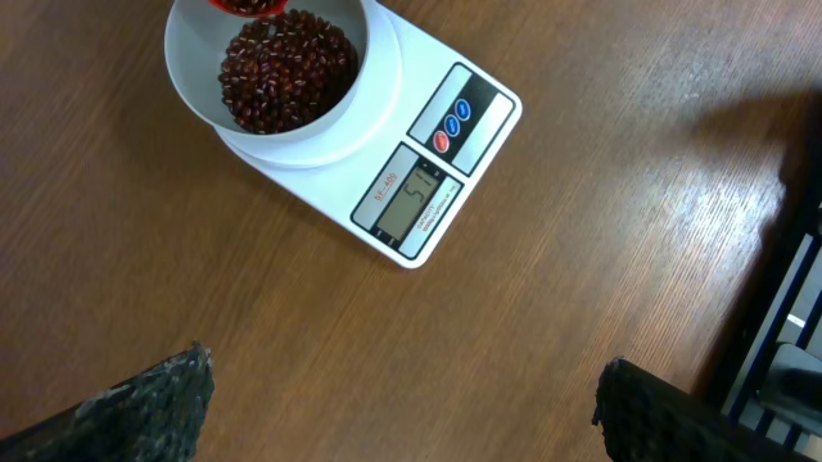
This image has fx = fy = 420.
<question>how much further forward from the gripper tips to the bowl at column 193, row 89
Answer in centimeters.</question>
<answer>Roughly 19.2 centimeters.</answer>
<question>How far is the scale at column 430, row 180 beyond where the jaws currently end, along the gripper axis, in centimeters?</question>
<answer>Roughly 21.7 centimeters.</answer>
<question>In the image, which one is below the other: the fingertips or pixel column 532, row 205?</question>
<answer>The fingertips.</answer>
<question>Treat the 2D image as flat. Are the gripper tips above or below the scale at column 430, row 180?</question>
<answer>Below.</answer>
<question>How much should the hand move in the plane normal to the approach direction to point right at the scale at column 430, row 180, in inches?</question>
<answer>0.6 inches to the right, 1.1 inches down.</answer>
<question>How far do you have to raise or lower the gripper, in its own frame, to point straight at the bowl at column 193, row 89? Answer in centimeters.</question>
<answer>4.0 centimeters up.</answer>
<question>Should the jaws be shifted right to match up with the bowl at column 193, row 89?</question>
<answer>No.</answer>
